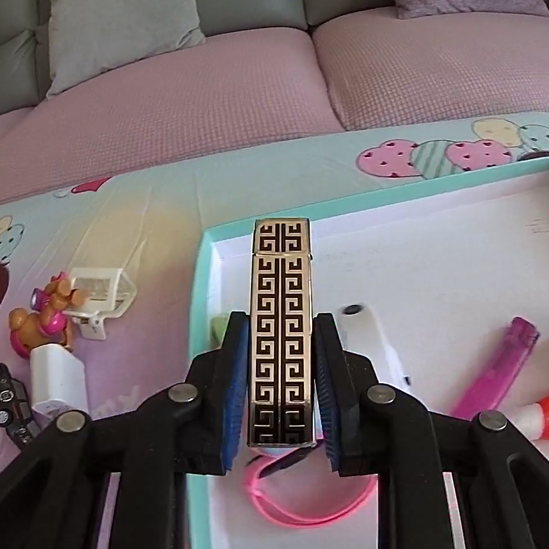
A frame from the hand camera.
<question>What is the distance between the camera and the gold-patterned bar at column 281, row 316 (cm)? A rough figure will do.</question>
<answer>Estimated at 11 cm.</answer>
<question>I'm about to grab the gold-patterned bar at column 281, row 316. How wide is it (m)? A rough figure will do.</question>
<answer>0.02 m or so.</answer>
